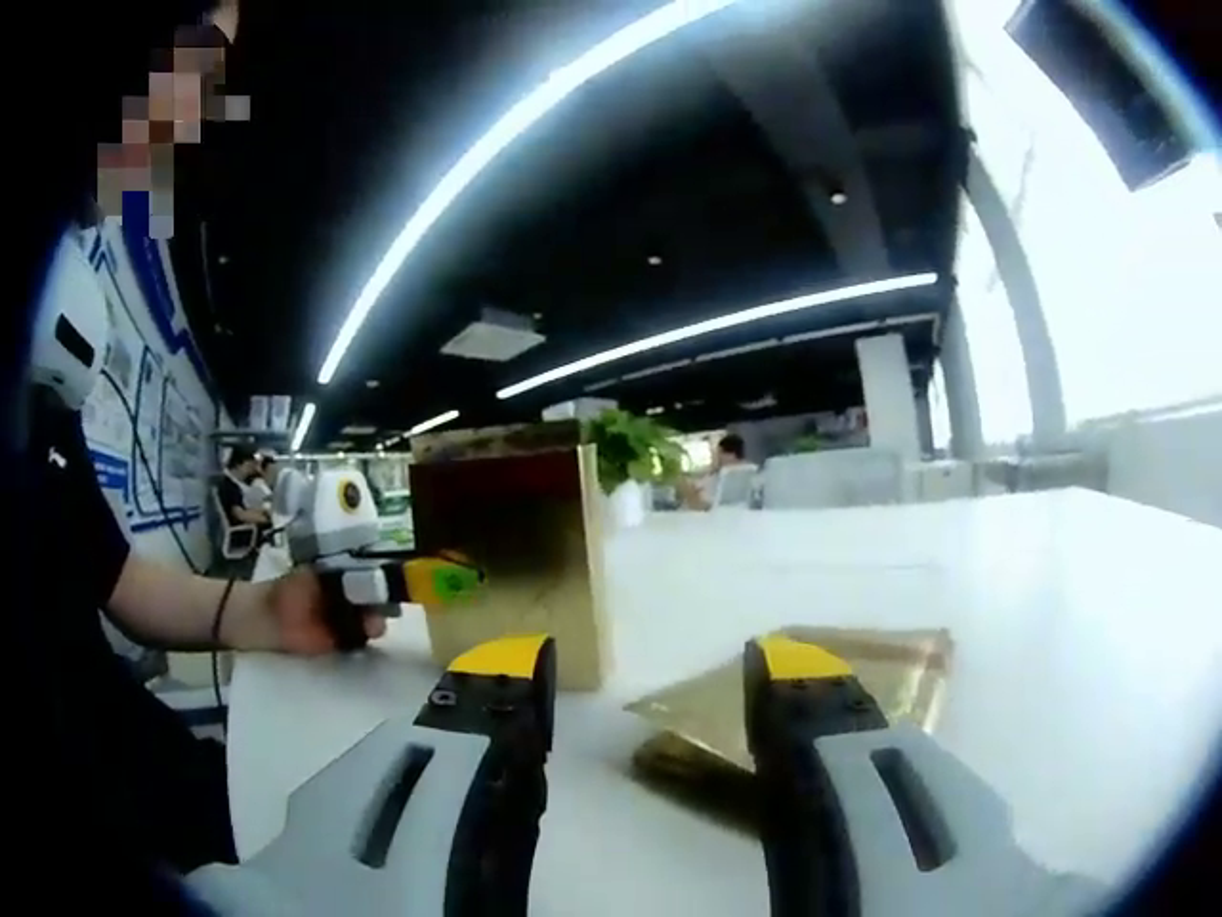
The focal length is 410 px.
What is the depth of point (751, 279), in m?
3.685
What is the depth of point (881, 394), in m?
4.672
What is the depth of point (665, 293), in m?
3.905
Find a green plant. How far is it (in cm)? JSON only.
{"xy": [638, 449], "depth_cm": 98.6}
